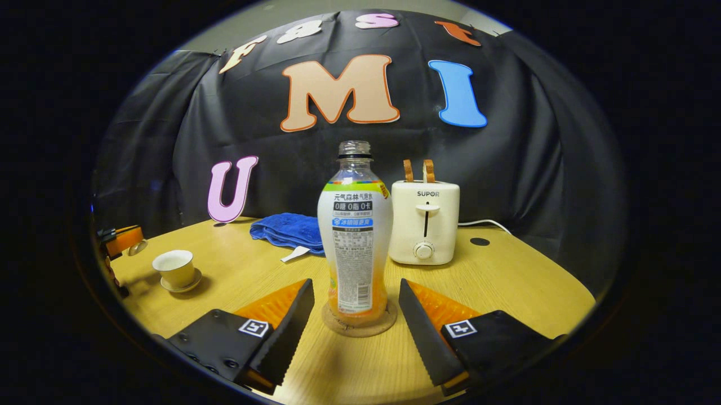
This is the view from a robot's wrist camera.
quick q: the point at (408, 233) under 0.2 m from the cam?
Nope.

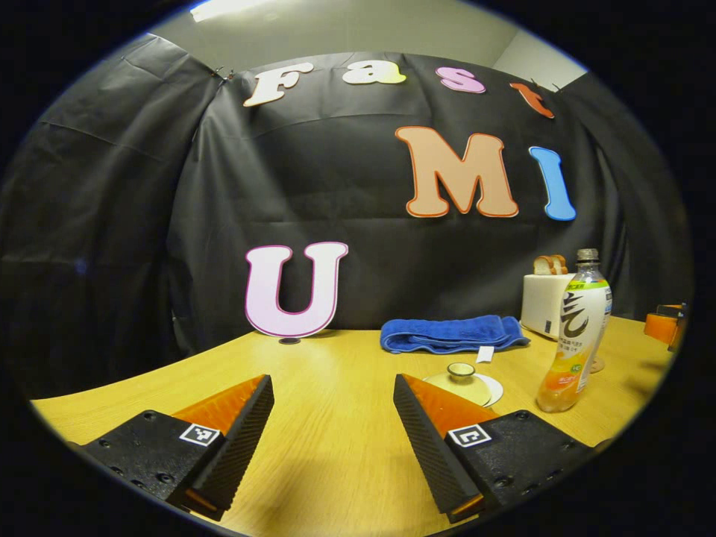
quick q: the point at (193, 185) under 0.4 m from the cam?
Nope.

